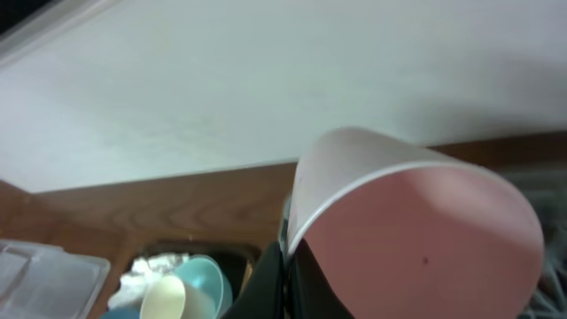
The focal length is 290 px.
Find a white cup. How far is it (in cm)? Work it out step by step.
Position in the image: (174, 300)
Edge pixels: (144, 297), (209, 297)
Size in pixels = 209 - 144 = 65 px
Physical size ≈ 8.9 cm
Distance = focal length * physical size / size in pixels = 290 * 8.9 / 65 = 39.7 cm
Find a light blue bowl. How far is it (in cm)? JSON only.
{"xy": [199, 273], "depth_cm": 44.3}
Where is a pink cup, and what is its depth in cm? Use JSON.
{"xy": [420, 229], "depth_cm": 13.9}
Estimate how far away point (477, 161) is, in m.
0.396
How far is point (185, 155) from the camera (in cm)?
59.9
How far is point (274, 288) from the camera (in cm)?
6.5
